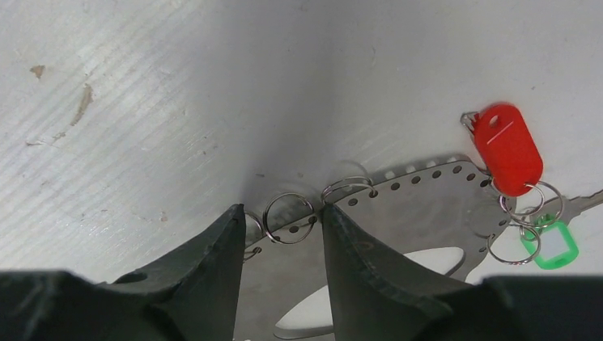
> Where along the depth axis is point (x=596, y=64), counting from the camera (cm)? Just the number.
14.4
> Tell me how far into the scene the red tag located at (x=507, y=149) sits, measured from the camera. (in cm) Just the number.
15.3
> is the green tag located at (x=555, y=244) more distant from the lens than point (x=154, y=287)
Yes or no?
yes
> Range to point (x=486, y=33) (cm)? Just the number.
13.0
